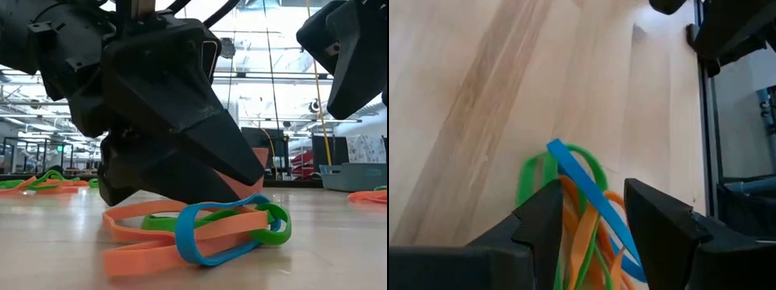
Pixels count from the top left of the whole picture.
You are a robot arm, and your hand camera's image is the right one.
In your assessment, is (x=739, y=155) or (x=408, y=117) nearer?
(x=408, y=117)

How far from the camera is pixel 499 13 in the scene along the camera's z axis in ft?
0.425

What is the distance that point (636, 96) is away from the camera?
184 mm

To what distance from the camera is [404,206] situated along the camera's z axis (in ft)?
0.271

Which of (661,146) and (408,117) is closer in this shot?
(408,117)

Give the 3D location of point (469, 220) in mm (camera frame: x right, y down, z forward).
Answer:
(-42, 28, 94)

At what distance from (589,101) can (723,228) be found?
0.102 m

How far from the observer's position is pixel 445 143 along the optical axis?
97 mm

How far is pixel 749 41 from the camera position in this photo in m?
0.478

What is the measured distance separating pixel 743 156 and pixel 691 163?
2540 mm

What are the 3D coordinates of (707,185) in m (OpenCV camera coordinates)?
(0.099, 0.032, 0.213)

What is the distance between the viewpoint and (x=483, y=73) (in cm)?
11.5

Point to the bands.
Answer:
(574,165)

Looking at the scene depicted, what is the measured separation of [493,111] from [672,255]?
8.8 centimetres

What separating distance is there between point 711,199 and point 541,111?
0.158 meters

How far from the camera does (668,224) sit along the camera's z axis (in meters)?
0.070

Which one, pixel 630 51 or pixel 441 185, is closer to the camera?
pixel 441 185

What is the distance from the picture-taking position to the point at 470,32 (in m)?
0.116
